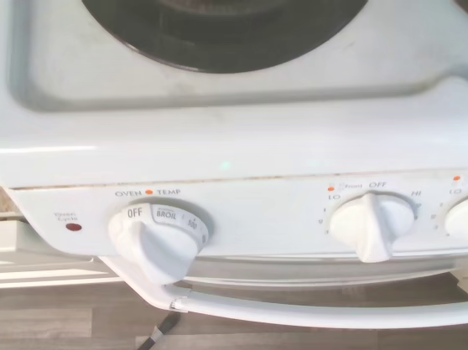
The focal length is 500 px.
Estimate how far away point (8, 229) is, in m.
0.342
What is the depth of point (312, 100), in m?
0.273
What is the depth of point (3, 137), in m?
0.263
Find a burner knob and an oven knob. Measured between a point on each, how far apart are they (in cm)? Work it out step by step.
Burner knob: pixel (371, 223), depth ≈ 28.6 cm
Oven knob: pixel (158, 243), depth ≈ 29.5 cm
Gap across the image ≈ 12.4 cm
Depth gap = 29.5 - 28.6 = 0.9 cm
Straight-line distance = √(gap across the image² + depth gap²) = √(12.4² + 0.9²) = 12.4 cm
